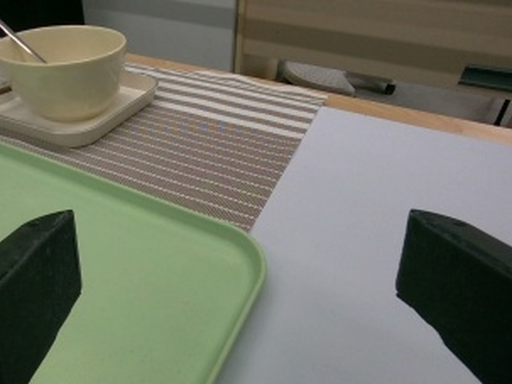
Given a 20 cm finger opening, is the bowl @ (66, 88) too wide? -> nope
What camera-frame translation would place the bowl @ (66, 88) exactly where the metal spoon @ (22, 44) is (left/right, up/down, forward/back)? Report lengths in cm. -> left 5.9 cm; up 5.6 cm; forward 3.9 cm
